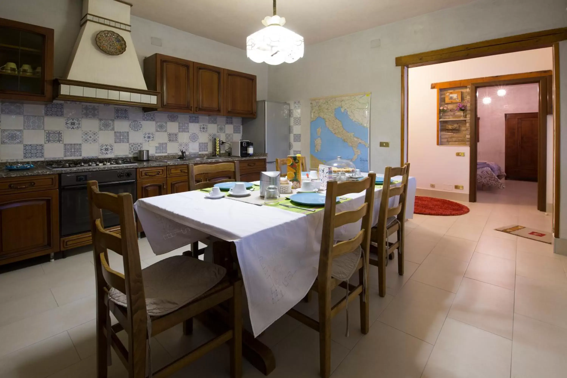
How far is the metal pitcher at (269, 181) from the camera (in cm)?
181.8
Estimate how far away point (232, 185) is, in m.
2.109
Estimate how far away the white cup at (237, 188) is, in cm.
183.3
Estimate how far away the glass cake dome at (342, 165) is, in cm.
254.7
